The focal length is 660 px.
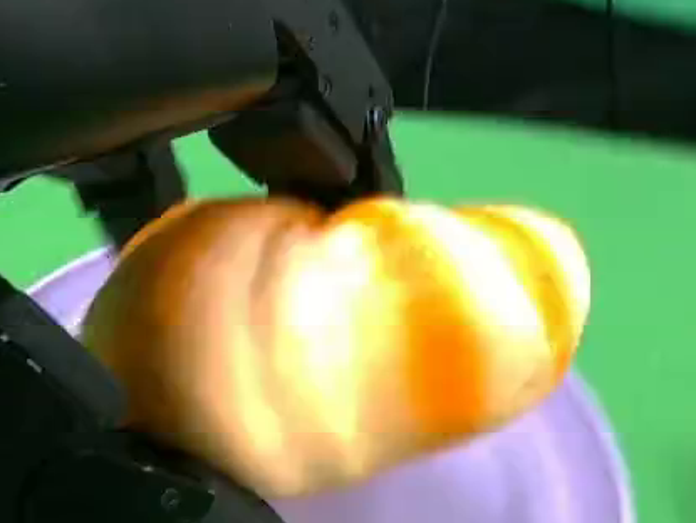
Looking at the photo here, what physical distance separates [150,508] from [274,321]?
3.4 cm

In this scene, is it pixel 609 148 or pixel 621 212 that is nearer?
pixel 621 212

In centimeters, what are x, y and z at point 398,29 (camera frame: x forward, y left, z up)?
(76.8, -5.6, 26.7)

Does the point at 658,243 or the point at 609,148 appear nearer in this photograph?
the point at 658,243

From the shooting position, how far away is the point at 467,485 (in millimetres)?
205

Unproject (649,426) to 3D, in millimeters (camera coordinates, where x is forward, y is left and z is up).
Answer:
(249, -110, -61)

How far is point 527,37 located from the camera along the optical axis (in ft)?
2.50

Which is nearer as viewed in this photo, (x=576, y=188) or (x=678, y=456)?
(x=678, y=456)

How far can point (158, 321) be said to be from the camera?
4.19 inches

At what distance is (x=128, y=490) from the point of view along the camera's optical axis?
0.288ft

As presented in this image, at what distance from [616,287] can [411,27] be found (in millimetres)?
523

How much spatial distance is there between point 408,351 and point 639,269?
27.0 centimetres

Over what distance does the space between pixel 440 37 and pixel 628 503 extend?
670 mm

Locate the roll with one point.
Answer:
[341,332]

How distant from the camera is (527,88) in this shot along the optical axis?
79.0 centimetres

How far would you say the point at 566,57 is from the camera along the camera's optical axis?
77.1 cm

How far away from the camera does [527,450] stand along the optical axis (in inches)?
8.57

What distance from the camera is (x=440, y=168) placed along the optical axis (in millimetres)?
410
